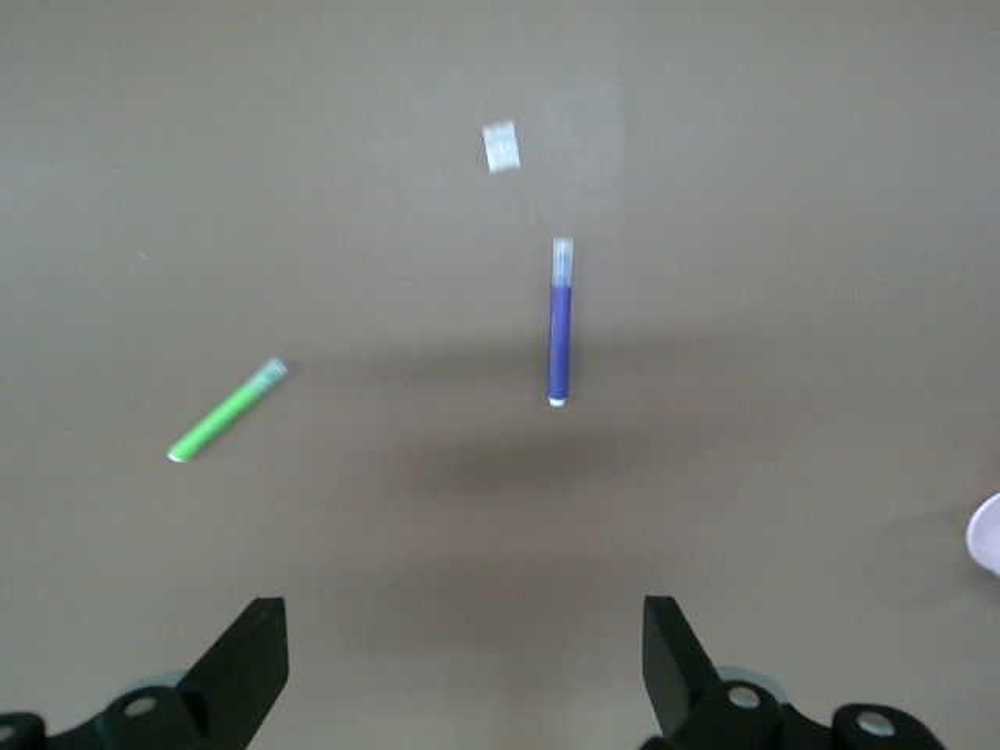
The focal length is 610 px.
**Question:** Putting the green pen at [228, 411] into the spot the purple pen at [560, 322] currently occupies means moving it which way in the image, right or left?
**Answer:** right

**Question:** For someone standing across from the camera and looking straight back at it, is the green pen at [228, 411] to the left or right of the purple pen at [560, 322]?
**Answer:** right

